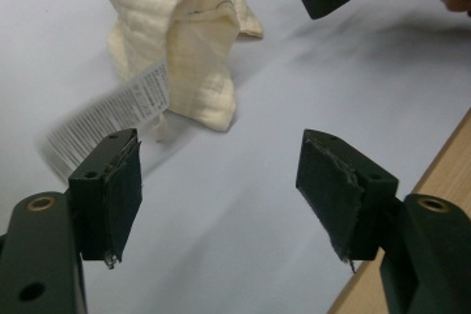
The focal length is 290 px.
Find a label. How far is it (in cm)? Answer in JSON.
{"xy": [136, 102], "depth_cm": 16.0}
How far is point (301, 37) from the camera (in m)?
0.26
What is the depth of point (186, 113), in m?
0.20
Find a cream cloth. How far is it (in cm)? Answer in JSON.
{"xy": [183, 30], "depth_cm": 19.0}
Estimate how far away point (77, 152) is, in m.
0.15
